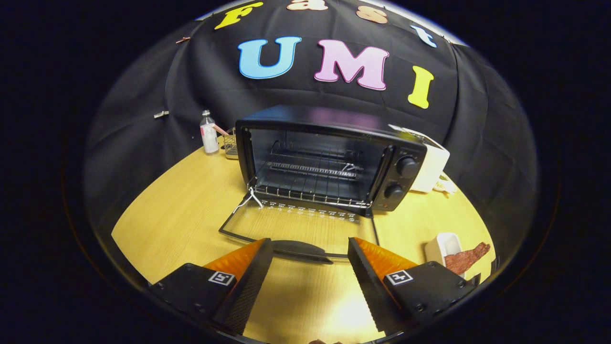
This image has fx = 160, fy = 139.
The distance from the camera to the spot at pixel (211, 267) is 7.5 cm.
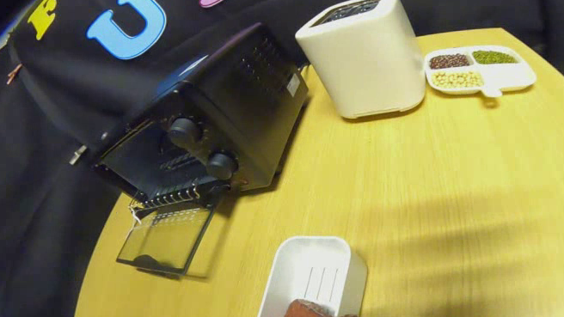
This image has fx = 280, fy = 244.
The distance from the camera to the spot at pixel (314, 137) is 40.7 cm.
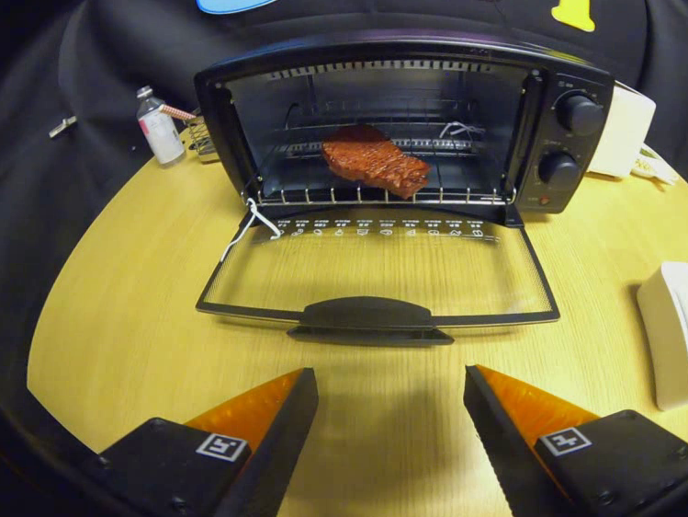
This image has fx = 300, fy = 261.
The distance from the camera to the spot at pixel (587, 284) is 20.5 cm.
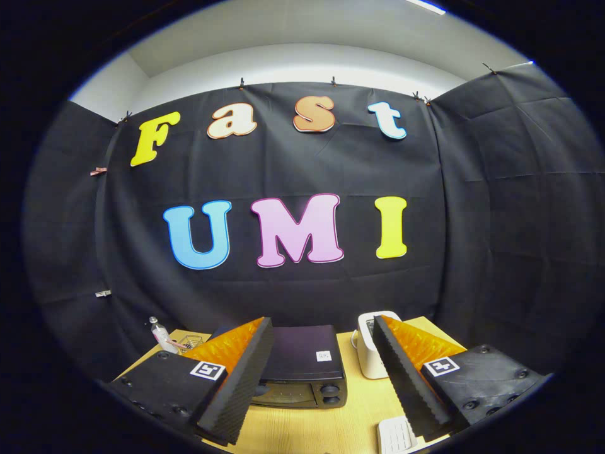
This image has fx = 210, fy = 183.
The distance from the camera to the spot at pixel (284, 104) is 83.9 cm.
